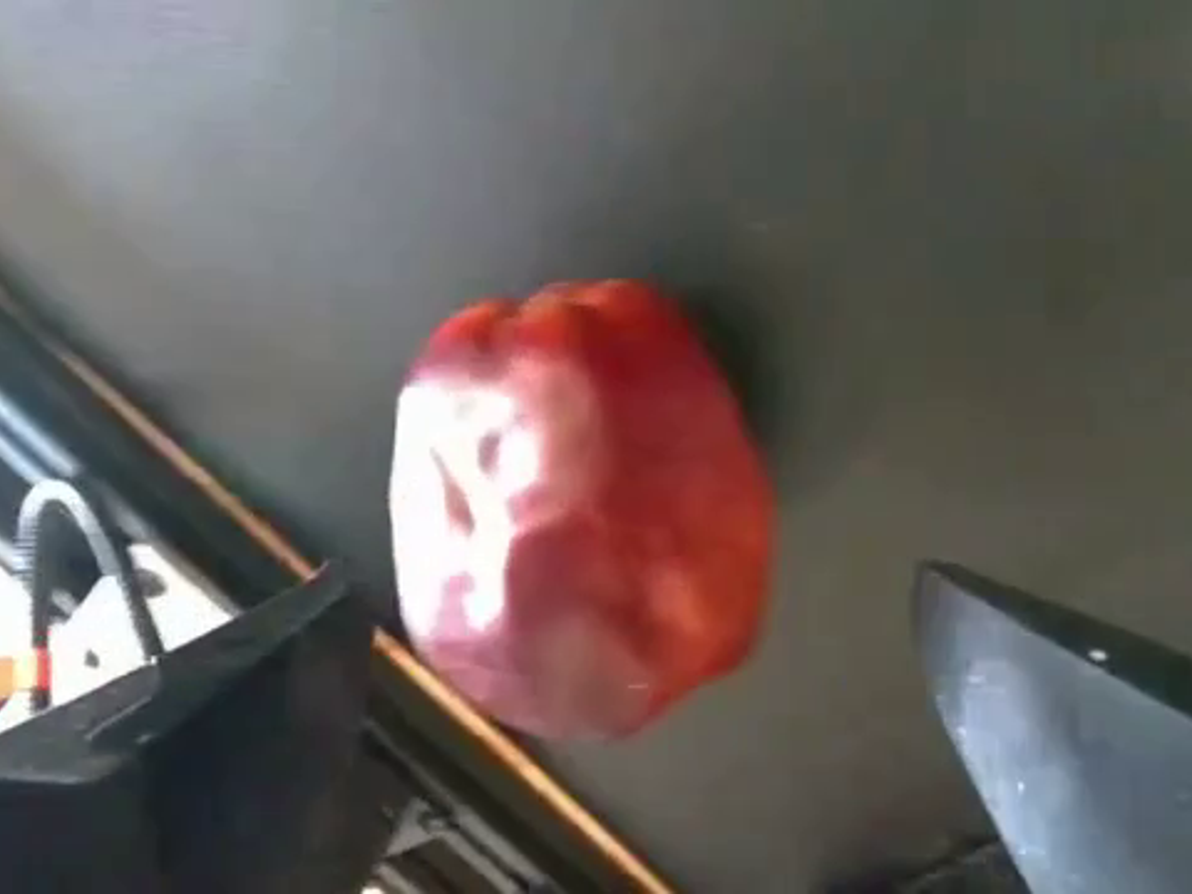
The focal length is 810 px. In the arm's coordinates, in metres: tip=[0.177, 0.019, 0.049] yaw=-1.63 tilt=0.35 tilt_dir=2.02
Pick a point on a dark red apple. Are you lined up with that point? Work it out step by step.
Dark red apple: pixel (582, 507)
Spot straight below the gripper: (684, 504)
Offset right in the picture: about -0.015 m
Offset up in the picture: about 0.001 m
Picture right, in the arm's axes = (cos(yaw), sin(yaw)) = (cos(-1.63), sin(-1.63)) = (-0.059, -0.998)
Picture up, in the arm's axes = (-sin(yaw), cos(yaw)) = (0.998, -0.059)
Move = offset right * picture right + offset up * picture up = -0.015 * (-0.059, -0.998) + 0.001 * (0.998, -0.059) = (0.002, 0.015) m
Goal = tip + move = (0.177, 0.019) + (0.002, 0.015) = (0.179, 0.034) m
Length of the move = sqrt(0.002^2 + 0.015^2) = 0.015 m
Lined up (within 0.02 m)? 0.015 < 0.02, so yes
